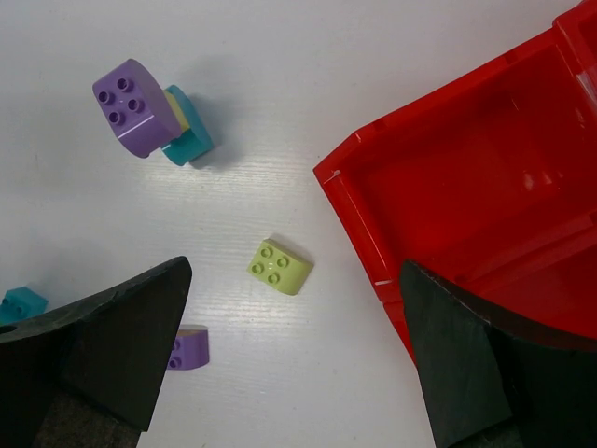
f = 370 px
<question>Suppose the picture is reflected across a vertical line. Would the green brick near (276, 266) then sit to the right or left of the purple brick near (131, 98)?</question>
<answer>Left.</answer>
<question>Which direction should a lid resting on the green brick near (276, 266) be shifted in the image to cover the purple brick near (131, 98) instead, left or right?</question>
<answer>Left.</answer>
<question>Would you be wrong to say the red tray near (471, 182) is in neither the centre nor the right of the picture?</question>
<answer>Yes.</answer>
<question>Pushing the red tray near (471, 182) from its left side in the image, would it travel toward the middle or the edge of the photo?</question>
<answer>The edge.</answer>
